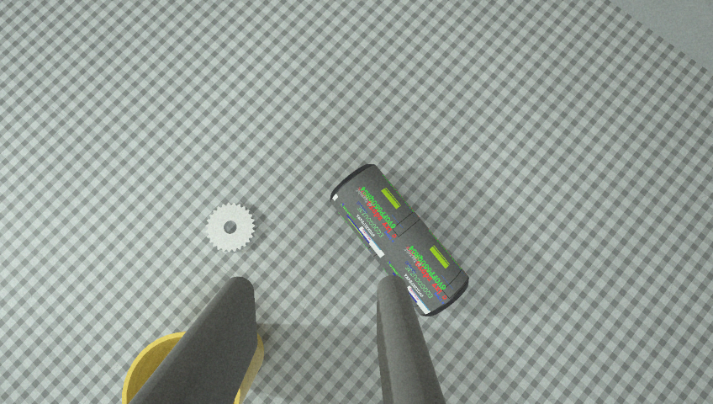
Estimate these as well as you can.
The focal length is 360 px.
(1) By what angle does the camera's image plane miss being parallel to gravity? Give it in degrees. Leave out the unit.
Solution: 81
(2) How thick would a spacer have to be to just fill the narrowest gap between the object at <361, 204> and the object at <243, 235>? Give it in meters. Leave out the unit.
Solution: 0.077
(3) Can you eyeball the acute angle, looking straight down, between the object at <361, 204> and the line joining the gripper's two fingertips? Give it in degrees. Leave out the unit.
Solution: 52
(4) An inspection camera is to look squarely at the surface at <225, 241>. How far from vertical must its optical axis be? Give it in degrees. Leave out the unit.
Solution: 0
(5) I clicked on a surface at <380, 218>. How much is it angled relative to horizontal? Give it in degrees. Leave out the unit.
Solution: 7
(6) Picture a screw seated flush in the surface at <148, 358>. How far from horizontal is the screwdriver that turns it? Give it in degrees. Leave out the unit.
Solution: 7
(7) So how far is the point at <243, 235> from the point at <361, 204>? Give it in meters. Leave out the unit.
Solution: 0.123
